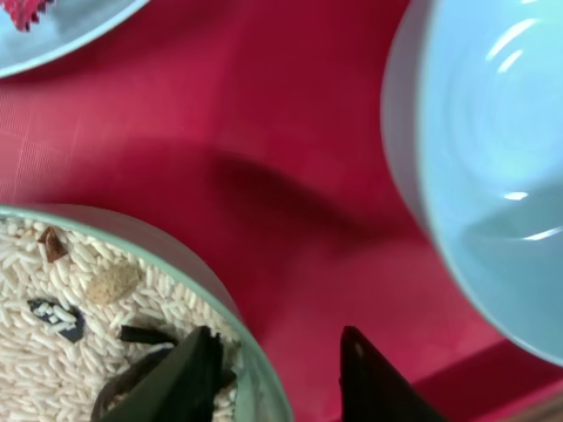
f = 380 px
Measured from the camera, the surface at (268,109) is 4 inches away.
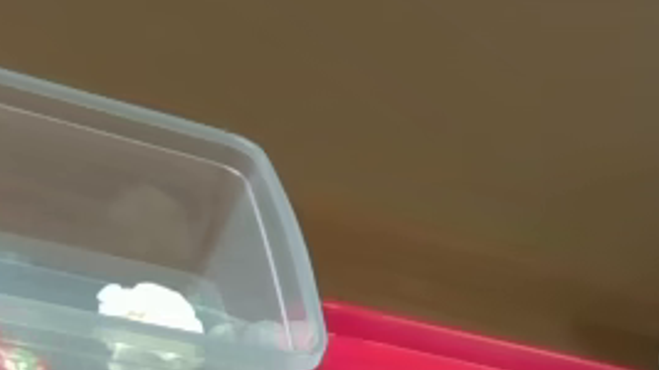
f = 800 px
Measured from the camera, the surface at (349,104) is 24 inches away.
